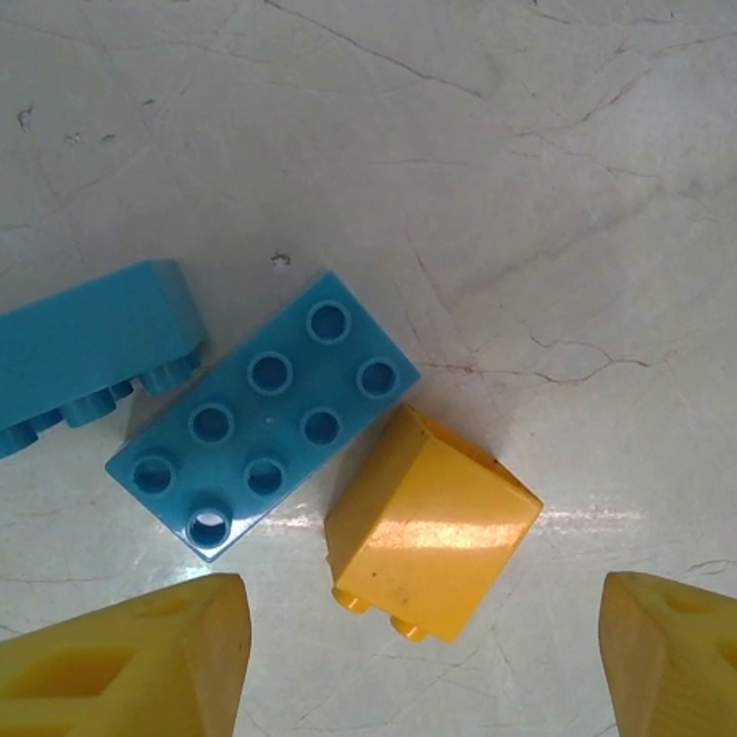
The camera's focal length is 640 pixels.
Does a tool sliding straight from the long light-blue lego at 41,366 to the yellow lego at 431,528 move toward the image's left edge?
No
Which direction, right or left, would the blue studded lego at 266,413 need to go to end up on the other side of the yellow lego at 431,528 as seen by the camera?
Right
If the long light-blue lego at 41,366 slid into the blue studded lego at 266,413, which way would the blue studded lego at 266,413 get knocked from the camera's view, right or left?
Right
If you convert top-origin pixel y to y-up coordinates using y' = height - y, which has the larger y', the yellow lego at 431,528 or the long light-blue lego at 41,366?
The long light-blue lego
